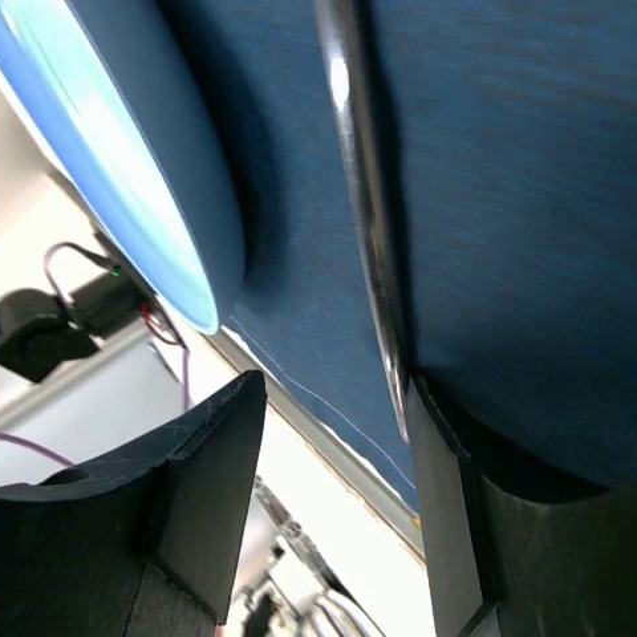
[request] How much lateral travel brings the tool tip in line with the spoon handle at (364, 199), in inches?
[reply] 0.3 inches right
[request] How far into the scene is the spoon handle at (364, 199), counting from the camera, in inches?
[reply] Roughly 4.0 inches
